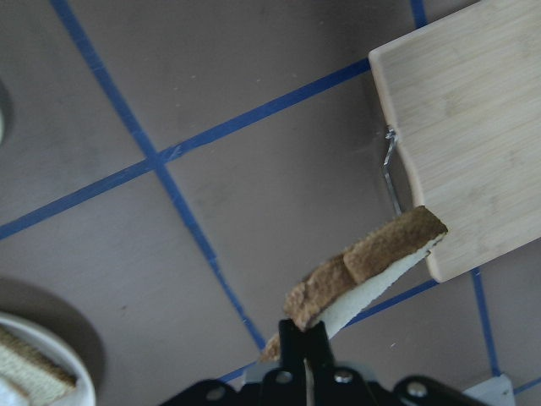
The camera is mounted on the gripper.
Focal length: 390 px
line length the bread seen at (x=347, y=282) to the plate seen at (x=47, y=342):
31.0 centimetres
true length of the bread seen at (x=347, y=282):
7.5 centimetres
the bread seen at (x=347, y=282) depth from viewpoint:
15.4 centimetres
